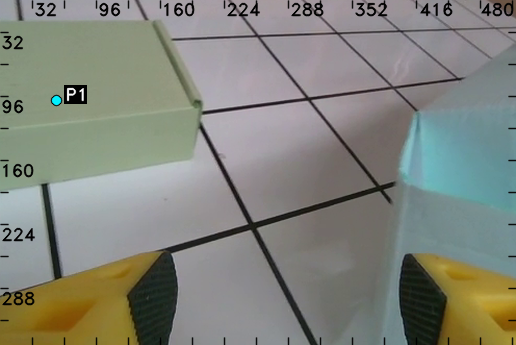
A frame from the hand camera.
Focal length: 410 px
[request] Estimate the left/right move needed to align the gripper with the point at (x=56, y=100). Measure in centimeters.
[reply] Lining my fingers up with the point at (x=56, y=100) takes a sideways move of 12 cm to the left.
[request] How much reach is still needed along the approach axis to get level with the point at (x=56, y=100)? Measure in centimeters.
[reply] To be level with the point at (x=56, y=100), the gripper must still advance 13 cm.
